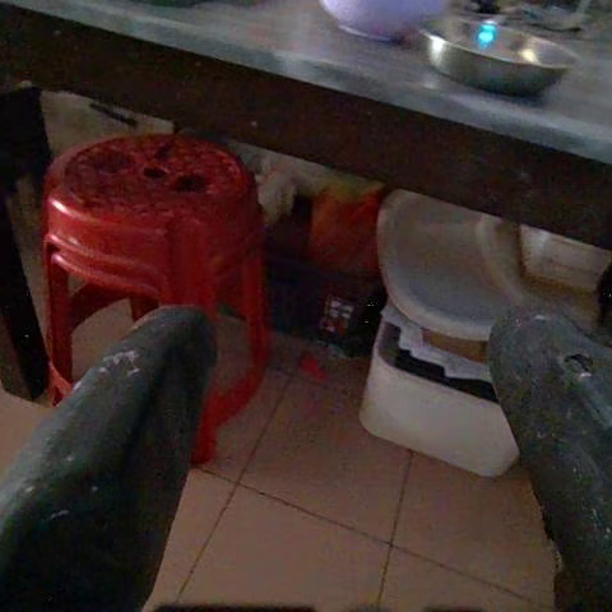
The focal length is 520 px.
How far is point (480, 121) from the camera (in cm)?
38.5
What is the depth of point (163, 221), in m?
0.655
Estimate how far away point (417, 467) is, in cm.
100.1
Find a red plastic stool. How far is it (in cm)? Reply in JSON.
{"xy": [151, 231], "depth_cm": 64.7}
